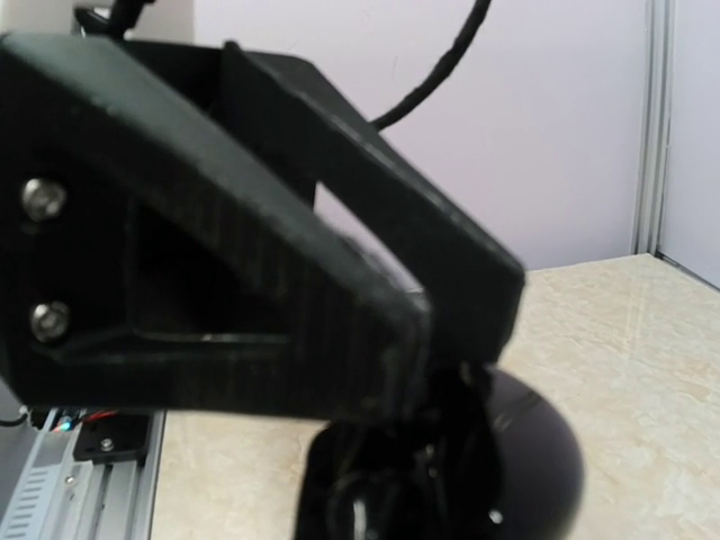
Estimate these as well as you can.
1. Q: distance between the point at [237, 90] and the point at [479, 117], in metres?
0.705 metres
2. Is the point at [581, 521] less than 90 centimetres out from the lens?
yes
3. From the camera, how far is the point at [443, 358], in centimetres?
8.9 centimetres
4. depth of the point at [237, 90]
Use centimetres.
11.3 centimetres
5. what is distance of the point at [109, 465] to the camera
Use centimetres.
47.7 centimetres
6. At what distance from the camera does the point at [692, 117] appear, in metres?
0.748 metres
